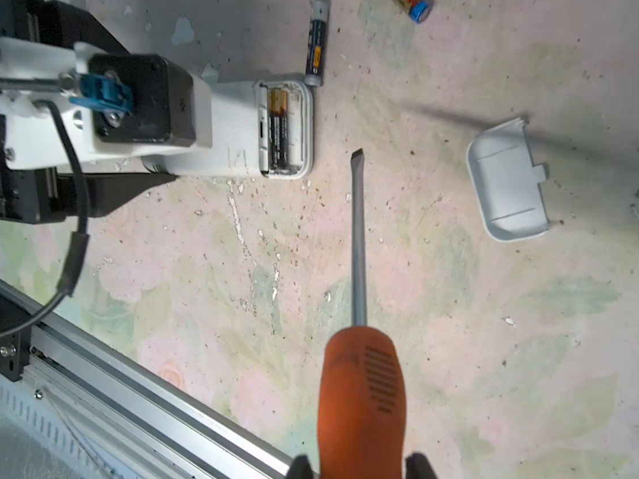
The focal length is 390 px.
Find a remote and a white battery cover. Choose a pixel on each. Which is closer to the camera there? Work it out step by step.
Remote: pixel (234, 133), depth: about 24.3 cm
White battery cover: pixel (509, 184), depth: about 20.5 cm
Comparison: 20.5 < 24.3
Closer to the camera: white battery cover
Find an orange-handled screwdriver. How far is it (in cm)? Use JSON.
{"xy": [360, 416], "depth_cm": 8.2}
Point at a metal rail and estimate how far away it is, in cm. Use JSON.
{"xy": [151, 399], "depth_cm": 33.1}
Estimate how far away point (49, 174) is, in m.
0.192
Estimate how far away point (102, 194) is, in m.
0.213
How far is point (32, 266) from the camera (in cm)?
36.5
